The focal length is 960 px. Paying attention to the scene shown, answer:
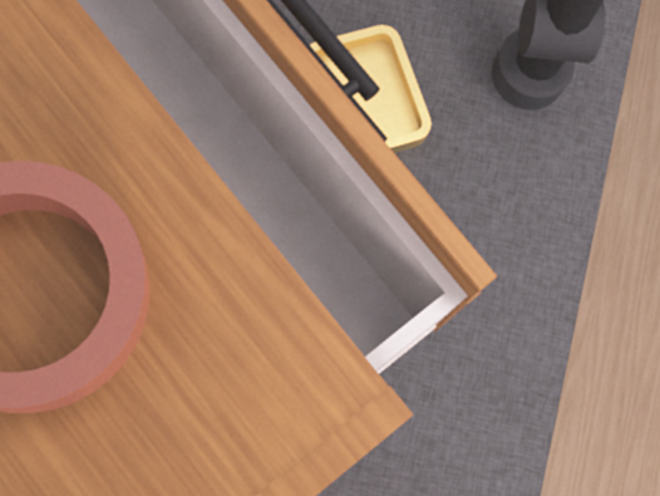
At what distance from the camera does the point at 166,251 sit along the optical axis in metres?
0.432

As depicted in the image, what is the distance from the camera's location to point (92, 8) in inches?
23.04

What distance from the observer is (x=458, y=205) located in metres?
0.850

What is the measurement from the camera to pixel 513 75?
0.849 metres

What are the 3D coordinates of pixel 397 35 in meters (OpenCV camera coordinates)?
(0.060, -0.188, 0.867)

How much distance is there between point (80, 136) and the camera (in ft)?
1.451

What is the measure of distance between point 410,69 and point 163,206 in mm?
468

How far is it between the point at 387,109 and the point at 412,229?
396 millimetres

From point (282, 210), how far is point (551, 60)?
0.353 m

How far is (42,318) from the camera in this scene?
0.419 metres

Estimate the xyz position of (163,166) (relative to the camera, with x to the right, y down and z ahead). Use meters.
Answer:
(-0.076, -0.037, 0.442)

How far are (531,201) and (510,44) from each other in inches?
5.46

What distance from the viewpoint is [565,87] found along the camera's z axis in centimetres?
85.5

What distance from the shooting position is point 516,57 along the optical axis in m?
0.854

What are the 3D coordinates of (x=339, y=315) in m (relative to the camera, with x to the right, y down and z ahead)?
(0.005, 0.039, 0.551)

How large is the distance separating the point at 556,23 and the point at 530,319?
0.246m

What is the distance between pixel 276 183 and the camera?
22.36 inches
